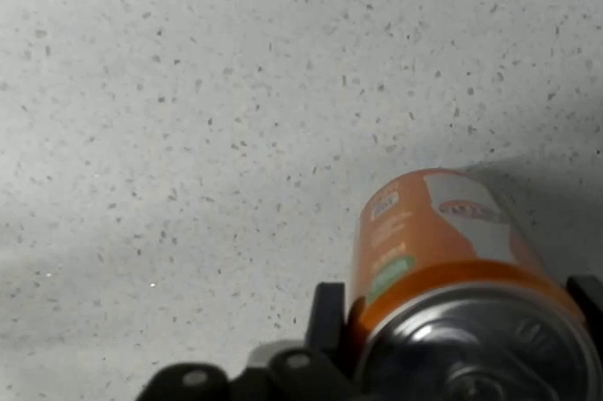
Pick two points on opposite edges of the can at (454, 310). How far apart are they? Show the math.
True size ≈ 4.9 cm
Edges: (348, 307), (582, 315)
Size in pixels = sqrt((582 - 348)^2 + (315 - 307)^2) = 234 px
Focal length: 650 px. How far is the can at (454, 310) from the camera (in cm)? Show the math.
Depth = focal length * true size / size in pixels = 650 * 4.9 / 234 = 13.6 cm
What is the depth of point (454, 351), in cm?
13.1
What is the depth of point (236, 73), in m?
0.254
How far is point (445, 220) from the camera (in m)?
0.162
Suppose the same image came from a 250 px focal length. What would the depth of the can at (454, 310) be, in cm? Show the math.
Depth = focal length * true size / size in pixels = 250 * 4.9 / 234 = 5.2 cm
